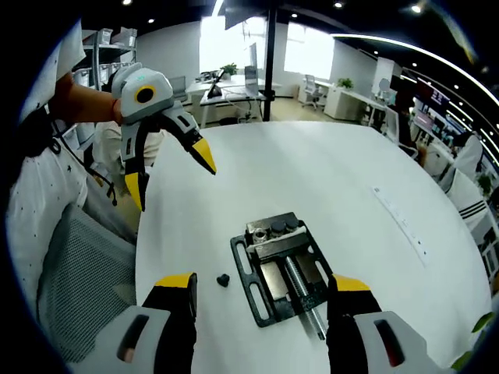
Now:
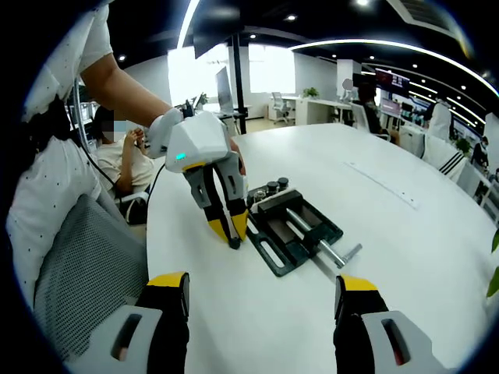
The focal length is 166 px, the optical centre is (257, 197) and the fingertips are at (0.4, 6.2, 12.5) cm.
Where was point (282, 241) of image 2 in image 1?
[271, 296]
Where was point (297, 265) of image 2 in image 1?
[281, 319]
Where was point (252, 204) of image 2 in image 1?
[249, 244]
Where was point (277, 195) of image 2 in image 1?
[281, 239]
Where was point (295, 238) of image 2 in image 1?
[286, 294]
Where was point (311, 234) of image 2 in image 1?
[303, 301]
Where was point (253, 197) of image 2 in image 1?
[253, 235]
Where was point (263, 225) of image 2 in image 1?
[257, 269]
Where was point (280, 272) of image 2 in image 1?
[262, 323]
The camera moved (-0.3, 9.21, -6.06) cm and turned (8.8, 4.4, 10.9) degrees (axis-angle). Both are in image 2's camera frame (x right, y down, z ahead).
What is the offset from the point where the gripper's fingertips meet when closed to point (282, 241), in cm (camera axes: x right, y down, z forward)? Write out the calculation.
Same point in image 1: (271, 296)
Lens distortion: too large to triangulate
Estimated depth ~ 23.3 cm
Right of the camera ~ 3.7 cm
Down from the camera ~ 6.4 cm
From the fingertips = (right, down, depth) - fingertips = (3.7, 6.4, 23.3) - (0.4, 6.2, 12.5) = (3.3, 0.2, 10.8) cm
Between the fingers? no
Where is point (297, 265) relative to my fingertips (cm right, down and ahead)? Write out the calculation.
Same point in image 1: (281, 319)
Lens distortion: too large to triangulate
Estimated depth ~ 21.6 cm
Right of the camera ~ 5.7 cm
Down from the camera ~ 9.6 cm
From the fingertips = (right, down, depth) - fingertips = (5.7, 9.6, 21.6) - (0.4, 6.2, 12.5) = (5.3, 3.4, 9.1) cm
Between the fingers? no
